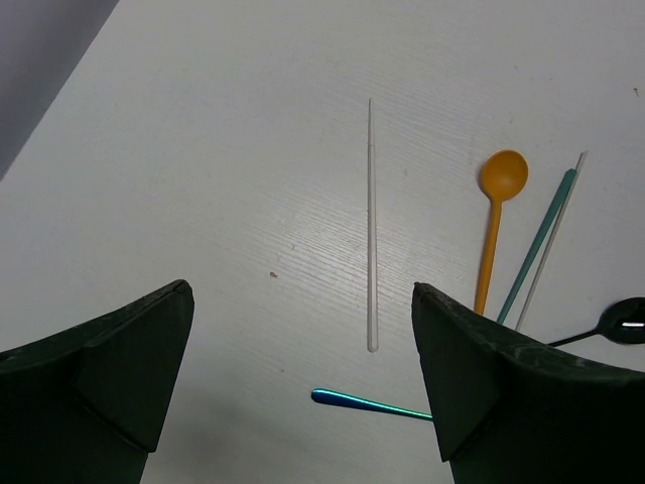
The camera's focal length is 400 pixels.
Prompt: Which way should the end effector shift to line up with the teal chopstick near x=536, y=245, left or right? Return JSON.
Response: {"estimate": "right"}

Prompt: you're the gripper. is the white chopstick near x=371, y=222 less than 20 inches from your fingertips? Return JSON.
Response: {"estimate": true}

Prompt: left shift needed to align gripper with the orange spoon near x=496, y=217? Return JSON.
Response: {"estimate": false}

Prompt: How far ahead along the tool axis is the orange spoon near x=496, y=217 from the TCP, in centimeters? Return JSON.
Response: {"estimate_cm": 16.5}

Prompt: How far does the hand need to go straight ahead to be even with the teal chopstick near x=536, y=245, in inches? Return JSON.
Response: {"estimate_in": 5.8}

